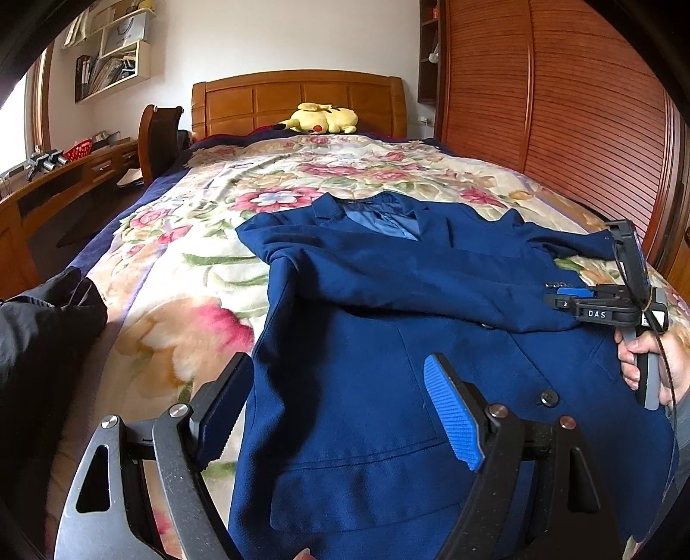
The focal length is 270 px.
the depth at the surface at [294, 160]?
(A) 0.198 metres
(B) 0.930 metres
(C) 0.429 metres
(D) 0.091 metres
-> (B) 0.930 metres
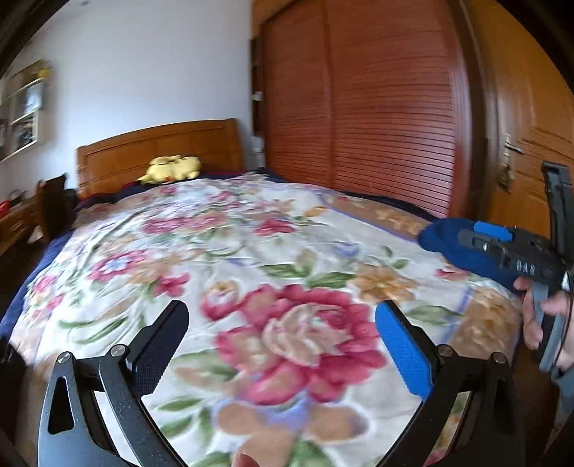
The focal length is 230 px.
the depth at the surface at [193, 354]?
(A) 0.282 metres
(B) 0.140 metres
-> (A) 0.282 metres
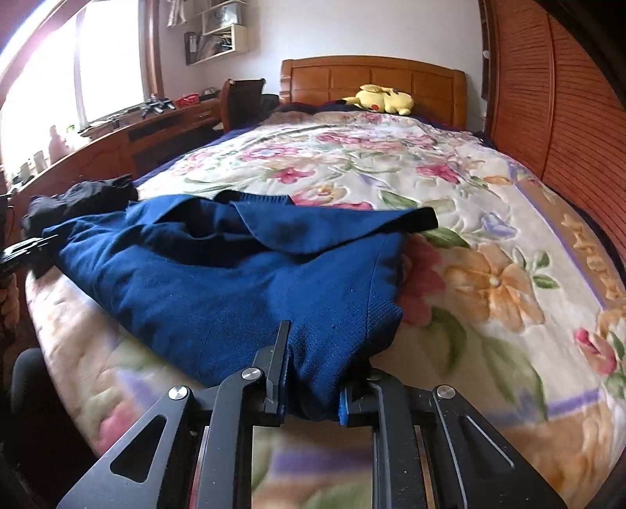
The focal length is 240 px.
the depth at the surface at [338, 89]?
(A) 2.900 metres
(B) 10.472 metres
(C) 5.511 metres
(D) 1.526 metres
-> (D) 1.526 metres
